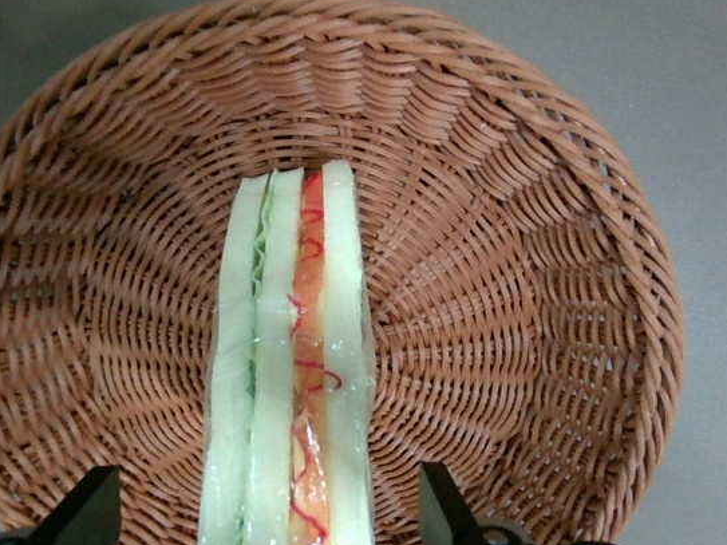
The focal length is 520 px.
Locate a sandwich and estimate the distance from the camera (centimetres). Answer 'n/a' if you can't see it.
column 295, row 382, 16.1 cm
How far is pixel column 164, row 259 from me, looking through this camera? [centimetres] Leave out the unit.
23.2
How much is the distance from the basket at column 516, row 273 to pixel column 336, row 354? [centimetres] Leave out the unit. Answer 'n/a' if you can't see it.
10.6
Say the depth of pixel column 98, row 137. [centimetres] Leave out the unit.
19.2
